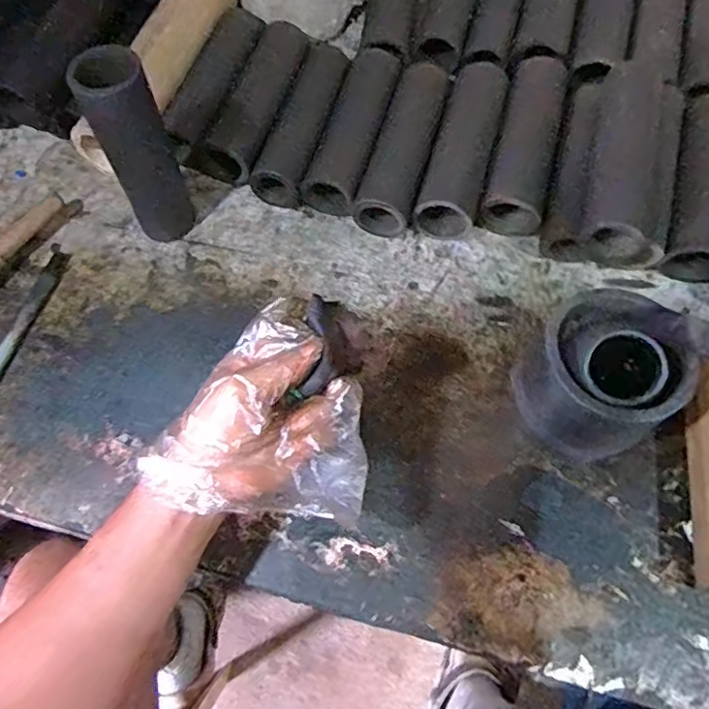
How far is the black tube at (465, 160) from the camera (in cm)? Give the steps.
Edge pixels: (492, 62), (437, 237)
Actual size ≈ 18.3 cm
Apparent size = √((492 − 437)² + (237 − 62)²) = 183 px
Focal length ≈ 580 px
Depth = focal length × actual size ÷ apparent size = 580 × 18.3 ÷ 183 = 58.0 cm
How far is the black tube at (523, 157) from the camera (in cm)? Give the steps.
Edge pixels: (542, 56), (506, 234)
Actual size ≈ 18.0 cm
Apparent size = √((542 − 506)² + (234 − 56)²) = 182 px
Depth = focal length × actual size ÷ apparent size = 580 × 18.0 ÷ 182 = 57.4 cm
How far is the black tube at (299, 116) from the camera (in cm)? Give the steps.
Edge pixels: (328, 44), (268, 204)
Actual size ≈ 17.9 cm
Apparent size = √((328 − 268)² + (204 − 44)²) = 171 px
Depth = focal length × actual size ÷ apparent size = 580 × 17.9 ÷ 171 = 60.7 cm
